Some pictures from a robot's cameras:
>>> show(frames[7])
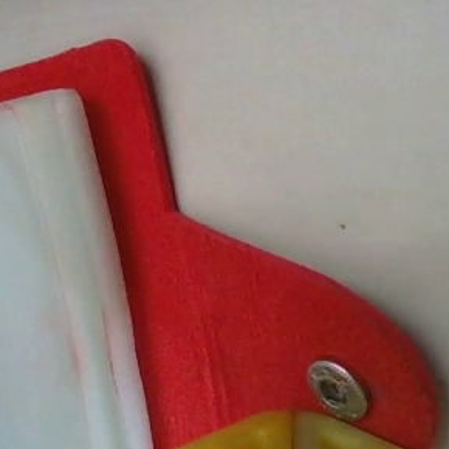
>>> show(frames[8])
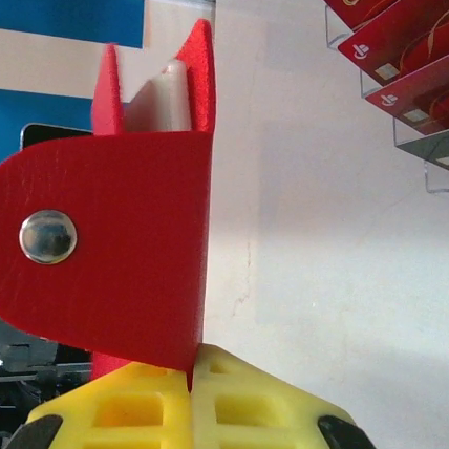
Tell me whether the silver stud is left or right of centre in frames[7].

right

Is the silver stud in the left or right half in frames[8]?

left

